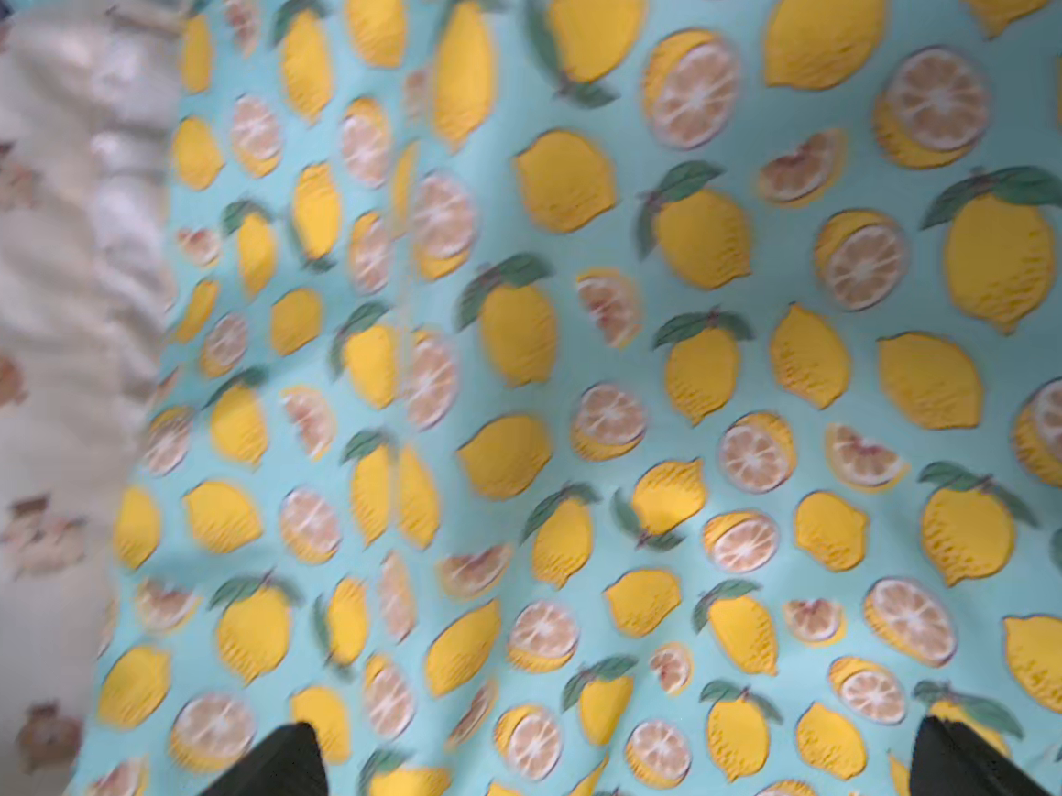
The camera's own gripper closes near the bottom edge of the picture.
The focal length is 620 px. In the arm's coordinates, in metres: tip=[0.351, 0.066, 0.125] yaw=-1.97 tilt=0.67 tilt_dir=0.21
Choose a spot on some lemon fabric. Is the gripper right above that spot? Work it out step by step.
Lemon fabric: pixel (812, 267)
Spot straight below the gripper: (734, 615)
Gap right in the picture ≈ 0.026 m
Gap up in the picture ≈ 0.089 m
Picture right, in the arm's axes = (cos(yaw), sin(yaw)) = (cos(-1.97), sin(-1.97)) = (-0.389, -0.921)
Picture up, in the arm's axes = (-sin(yaw), cos(yaw)) = (0.921, -0.389)
Move = gap right * picture right + gap up * picture up = 0.026 * (-0.389, -0.921) + 0.089 * (0.921, -0.389) = (0.072, -0.059) m
Target = tip + move = (0.351, 0.066) + (0.072, -0.059) = (0.423, 0.007) m
Length of the move = sqrt(0.072^2 + (-0.059)^2) = 0.093 m
Lined up (within 0.02 m)? 0.093 >= 0.02, so no
